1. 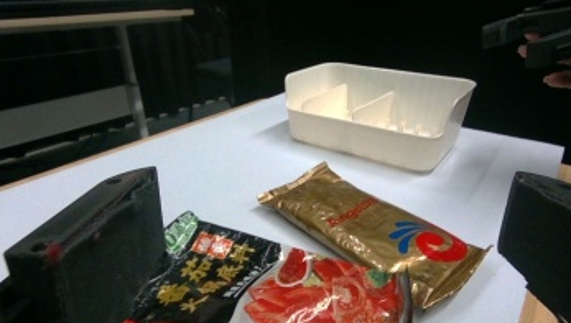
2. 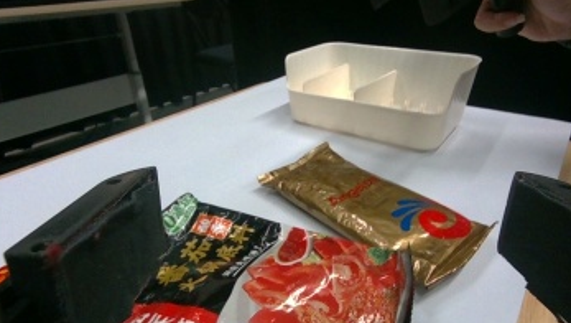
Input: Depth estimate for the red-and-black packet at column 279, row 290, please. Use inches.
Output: 8.2 inches.
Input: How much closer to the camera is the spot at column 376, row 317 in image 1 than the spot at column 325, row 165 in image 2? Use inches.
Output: 6.5 inches.
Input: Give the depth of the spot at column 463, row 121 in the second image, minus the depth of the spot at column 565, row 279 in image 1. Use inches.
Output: 17.4 inches.
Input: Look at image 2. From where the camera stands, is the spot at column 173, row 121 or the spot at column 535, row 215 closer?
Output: The spot at column 535, row 215.
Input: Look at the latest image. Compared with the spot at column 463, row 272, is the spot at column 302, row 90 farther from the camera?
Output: Yes.
